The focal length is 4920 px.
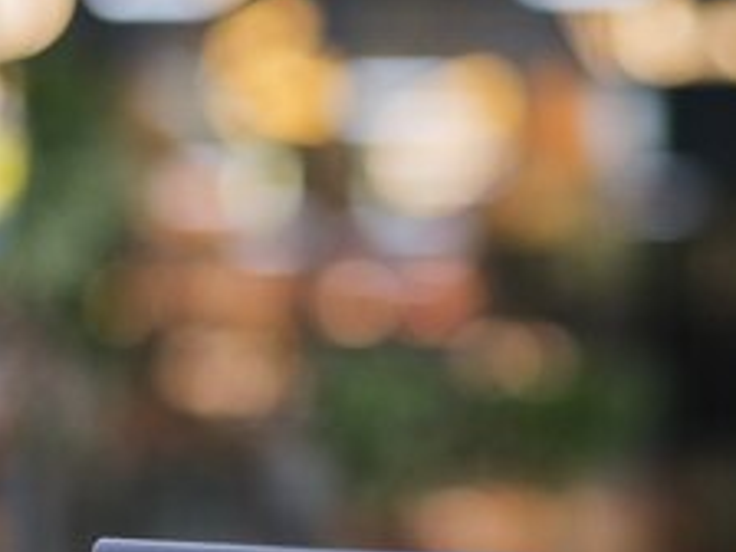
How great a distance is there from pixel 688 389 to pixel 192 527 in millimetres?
1563

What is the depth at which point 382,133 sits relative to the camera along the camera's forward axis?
1486 cm

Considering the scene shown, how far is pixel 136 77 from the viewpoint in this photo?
14.3m

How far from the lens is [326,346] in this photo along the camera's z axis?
14.3 metres

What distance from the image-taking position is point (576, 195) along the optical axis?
14864 mm

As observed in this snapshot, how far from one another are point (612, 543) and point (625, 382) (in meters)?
0.48

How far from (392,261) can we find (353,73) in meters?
0.67

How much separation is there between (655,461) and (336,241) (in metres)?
1.18

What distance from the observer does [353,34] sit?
14.5m

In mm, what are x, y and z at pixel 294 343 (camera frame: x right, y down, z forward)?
(-214, 196, 14302)

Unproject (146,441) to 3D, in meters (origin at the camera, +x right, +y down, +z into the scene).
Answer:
(-0.64, 0.48, 14.29)

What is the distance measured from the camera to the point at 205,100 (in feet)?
47.3

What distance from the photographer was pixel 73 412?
558 inches

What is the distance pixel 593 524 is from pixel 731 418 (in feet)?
2.09

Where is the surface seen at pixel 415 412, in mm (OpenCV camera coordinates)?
(135, 389, 14027)

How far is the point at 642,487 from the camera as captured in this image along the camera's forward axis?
47.6 feet

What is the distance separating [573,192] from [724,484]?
1.00 metres

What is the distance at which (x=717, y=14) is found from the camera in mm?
14537
